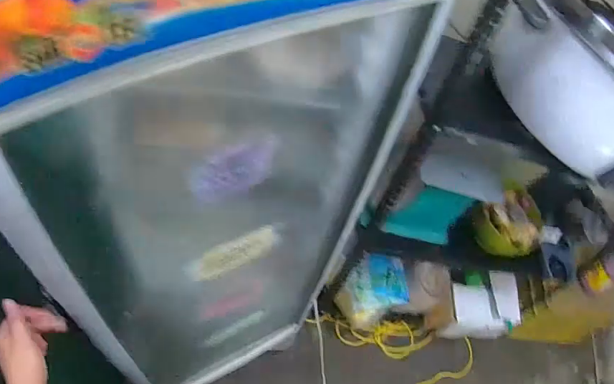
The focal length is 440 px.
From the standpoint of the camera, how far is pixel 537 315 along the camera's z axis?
144.5cm

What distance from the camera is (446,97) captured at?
2.509 ft

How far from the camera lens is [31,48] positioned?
195mm

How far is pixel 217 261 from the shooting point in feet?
1.849

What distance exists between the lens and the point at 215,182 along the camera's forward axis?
0.424 metres

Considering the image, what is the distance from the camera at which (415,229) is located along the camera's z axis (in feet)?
3.413

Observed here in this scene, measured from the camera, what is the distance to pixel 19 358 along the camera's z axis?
357 millimetres

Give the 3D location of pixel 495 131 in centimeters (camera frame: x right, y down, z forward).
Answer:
(38.2, -12.8, 82.8)

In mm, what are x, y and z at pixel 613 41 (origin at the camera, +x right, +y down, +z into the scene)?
(511, -261, 565)

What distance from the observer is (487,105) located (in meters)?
0.803

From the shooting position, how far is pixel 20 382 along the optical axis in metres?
0.343
